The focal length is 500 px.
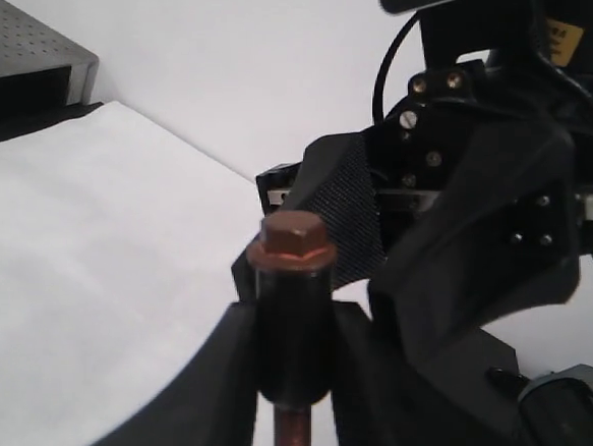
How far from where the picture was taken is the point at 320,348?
10.8cm

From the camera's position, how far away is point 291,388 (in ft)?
0.356

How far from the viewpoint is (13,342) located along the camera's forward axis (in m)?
0.439

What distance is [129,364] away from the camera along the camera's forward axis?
0.473m

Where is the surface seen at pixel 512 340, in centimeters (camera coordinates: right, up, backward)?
(34.4, -18.7, -82.4)

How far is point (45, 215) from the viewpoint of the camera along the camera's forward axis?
57.5 centimetres

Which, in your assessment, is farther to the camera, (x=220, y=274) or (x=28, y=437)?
(x=220, y=274)

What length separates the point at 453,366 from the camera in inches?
27.80

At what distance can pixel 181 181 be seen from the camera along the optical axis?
2.476ft

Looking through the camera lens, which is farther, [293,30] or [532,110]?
[293,30]

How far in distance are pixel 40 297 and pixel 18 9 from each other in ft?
1.969

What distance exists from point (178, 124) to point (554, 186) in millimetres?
752

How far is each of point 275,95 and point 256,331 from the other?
68.4 cm

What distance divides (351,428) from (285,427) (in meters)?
0.029

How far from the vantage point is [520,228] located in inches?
6.21

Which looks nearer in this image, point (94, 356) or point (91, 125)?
point (94, 356)

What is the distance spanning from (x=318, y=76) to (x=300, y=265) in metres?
0.658

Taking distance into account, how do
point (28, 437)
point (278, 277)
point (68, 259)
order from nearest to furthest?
point (278, 277) → point (28, 437) → point (68, 259)

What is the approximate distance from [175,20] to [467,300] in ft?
2.386

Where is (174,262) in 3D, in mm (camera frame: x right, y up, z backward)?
(-148, -47, -608)

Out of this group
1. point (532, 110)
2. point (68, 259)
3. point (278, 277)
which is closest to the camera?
point (278, 277)

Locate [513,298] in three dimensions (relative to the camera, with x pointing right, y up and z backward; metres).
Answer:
(0.063, -0.022, -0.150)

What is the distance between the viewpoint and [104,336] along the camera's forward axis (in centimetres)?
48.4
